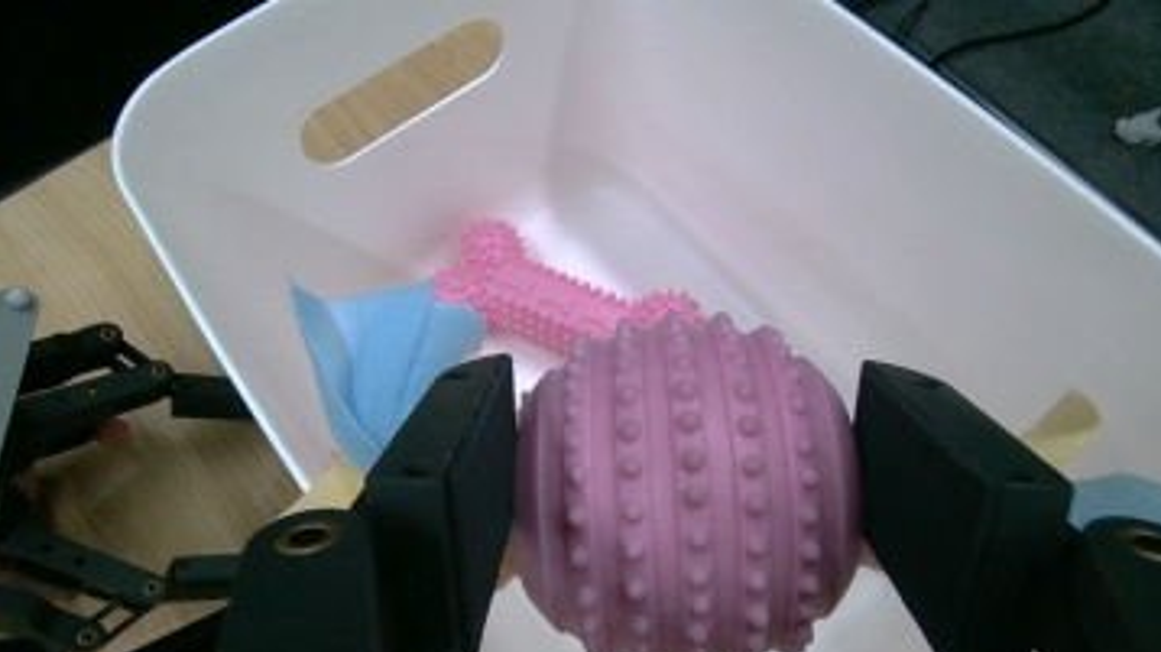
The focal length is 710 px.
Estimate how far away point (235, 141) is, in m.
0.22
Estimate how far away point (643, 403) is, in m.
0.10
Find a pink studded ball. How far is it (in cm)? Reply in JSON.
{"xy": [689, 484], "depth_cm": 9.0}
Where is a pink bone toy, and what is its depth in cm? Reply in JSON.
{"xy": [549, 300], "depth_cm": 29.1}
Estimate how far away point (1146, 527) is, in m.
0.07
